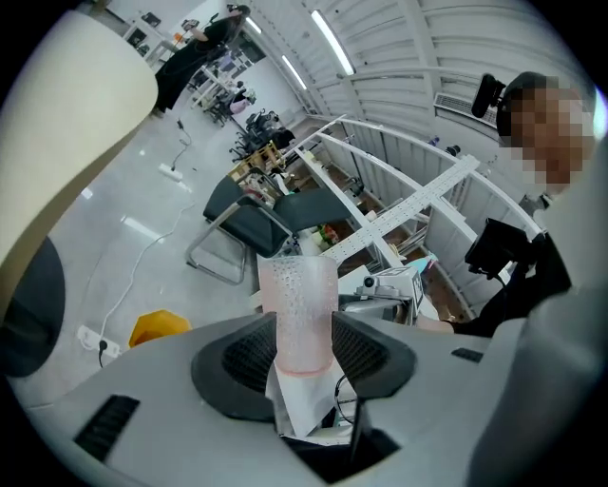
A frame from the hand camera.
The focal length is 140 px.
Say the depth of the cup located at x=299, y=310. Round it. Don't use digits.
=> ten centimetres
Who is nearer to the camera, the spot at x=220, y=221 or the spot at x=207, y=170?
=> the spot at x=220, y=221
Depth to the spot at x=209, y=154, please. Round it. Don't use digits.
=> one hundred seventy centimetres
